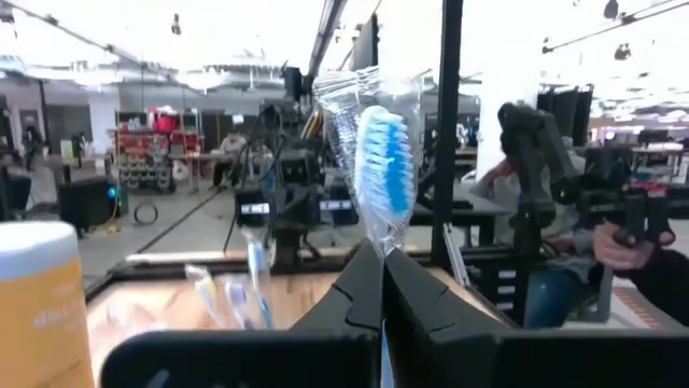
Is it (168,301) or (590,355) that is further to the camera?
(168,301)

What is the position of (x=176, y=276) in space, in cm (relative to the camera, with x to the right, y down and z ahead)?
(-33.0, 15.4, 66.6)

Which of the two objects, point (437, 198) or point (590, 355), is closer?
point (590, 355)

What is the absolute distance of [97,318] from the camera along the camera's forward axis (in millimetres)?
524

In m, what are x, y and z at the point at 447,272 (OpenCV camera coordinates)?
(0.209, 0.159, 0.728)

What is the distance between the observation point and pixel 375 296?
73 mm

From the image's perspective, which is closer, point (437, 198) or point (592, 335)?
point (592, 335)

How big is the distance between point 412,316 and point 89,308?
2.154 ft

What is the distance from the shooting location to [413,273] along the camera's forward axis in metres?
0.08

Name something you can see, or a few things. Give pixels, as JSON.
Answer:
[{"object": "plastic-wrapped blue toothbrush", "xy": [382, 162]}]

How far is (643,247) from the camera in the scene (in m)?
0.52

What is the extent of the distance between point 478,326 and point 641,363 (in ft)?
0.08

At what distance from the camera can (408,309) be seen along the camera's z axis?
0.07 m

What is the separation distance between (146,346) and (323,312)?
3.4 centimetres

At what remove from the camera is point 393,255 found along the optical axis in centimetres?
9.5

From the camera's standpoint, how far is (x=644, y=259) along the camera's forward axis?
52.2 cm

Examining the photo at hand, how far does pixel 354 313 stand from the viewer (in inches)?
2.52

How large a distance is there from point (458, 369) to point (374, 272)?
38mm
